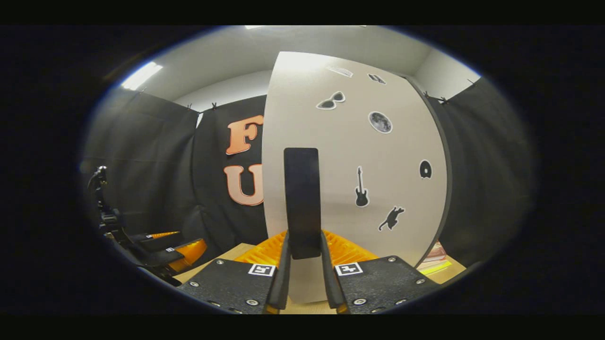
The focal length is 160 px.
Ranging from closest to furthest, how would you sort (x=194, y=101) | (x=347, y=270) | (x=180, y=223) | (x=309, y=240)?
(x=347, y=270) < (x=309, y=240) < (x=180, y=223) < (x=194, y=101)

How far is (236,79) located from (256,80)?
0.307 m

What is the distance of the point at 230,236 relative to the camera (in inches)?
36.61

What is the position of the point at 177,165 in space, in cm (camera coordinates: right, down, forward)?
(-80.5, -5.8, 72.1)

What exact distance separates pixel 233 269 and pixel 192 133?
1.237 m

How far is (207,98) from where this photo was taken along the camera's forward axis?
1404 mm

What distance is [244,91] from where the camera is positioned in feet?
4.770

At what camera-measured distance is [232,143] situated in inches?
35.62

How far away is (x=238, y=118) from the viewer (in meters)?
0.920

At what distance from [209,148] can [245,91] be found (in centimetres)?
105.5

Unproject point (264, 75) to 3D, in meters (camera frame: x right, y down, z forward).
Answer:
(-0.494, -1.410, 1.484)

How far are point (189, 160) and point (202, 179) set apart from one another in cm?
18.0

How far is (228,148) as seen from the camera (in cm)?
90.9

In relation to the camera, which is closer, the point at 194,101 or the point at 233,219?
the point at 233,219

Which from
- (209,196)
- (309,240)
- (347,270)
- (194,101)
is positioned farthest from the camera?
(194,101)

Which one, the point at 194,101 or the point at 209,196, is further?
the point at 194,101

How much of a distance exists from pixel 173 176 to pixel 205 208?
0.347 metres

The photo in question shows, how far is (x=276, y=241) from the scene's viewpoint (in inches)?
4.47

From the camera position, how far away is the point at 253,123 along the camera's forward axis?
89.4cm

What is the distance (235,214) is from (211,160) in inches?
17.94

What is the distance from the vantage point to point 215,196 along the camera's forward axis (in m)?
0.920

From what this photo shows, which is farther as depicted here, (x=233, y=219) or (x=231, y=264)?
(x=233, y=219)

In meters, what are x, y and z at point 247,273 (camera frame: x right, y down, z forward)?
(-0.029, 0.059, 0.059)
